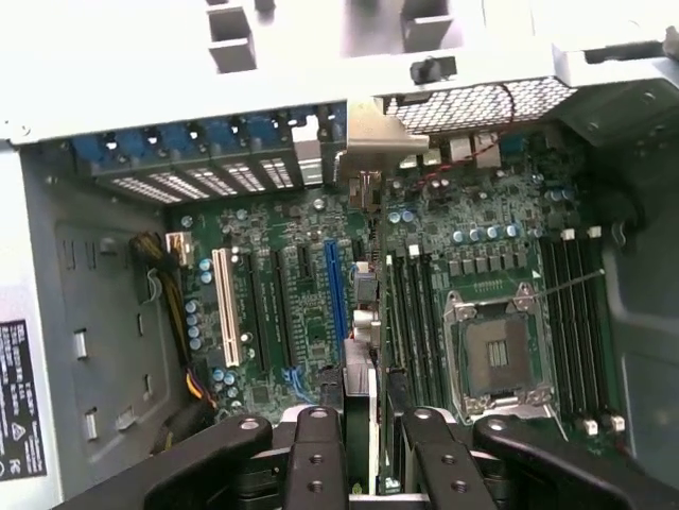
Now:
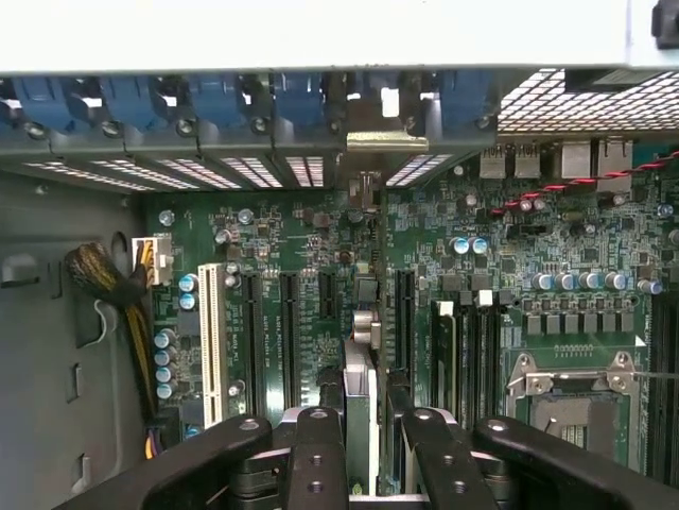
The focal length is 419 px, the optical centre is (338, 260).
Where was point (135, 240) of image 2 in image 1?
[168, 235]
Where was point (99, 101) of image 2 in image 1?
[155, 139]
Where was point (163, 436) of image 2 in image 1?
[198, 372]
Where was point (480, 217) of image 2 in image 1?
[407, 196]
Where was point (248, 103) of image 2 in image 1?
[235, 132]
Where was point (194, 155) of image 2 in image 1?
[208, 164]
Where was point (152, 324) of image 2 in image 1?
[182, 297]
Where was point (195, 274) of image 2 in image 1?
[210, 258]
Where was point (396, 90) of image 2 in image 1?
[314, 116]
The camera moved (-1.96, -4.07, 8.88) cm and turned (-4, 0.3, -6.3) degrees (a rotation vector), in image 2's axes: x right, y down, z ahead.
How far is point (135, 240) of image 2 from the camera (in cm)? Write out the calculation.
In image 1: (168, 235)
Lens distortion: small
Corrected for the turn = (168, 235) rotated by (4, -0.3, 6.3) degrees = (169, 187)
Shift in y = 187 - 240 = -53 px
Pixels from centre = 187 - 260 = -73 px
Depth = (focal length · move down - pixels from centre · move ahead) / shift = (419 · (-4.07) - (-73) · 8.88) / (-53) = (-1705.33 - (-648.24)) / (-53) = -1057.09 / (-53) = 19.9 cm
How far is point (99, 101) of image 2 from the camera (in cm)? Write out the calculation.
In image 1: (155, 139)
Lens distortion: small
Corrected for the turn = (155, 139) rotated by (4, -0.3, 6.3) degrees = (164, 86)
Shift in x = 164 - 99 = 65 px
Pixels from centre = 164 - 338 = -174 px
Depth = (focal length · move right - pixels from centre · move ahead) / shift = (419 · (-1.96) - (-174) · 8.88) / 65 = (-821.24 - (-1545.12)) / 65 = 723.88 / 65 = 11.1 cm
